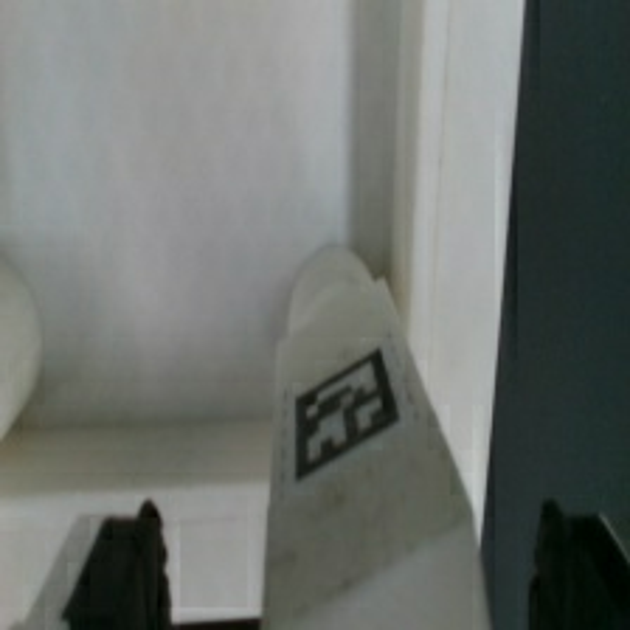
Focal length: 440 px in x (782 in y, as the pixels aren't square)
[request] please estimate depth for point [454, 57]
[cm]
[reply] 11.9 centimetres
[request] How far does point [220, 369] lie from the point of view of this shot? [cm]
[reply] 15.6 centimetres
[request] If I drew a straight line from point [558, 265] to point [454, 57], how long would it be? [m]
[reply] 0.073 metres
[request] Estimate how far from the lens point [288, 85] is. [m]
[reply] 0.142 metres
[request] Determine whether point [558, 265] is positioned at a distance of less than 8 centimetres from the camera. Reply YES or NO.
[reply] NO
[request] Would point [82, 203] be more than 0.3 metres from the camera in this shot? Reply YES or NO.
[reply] NO
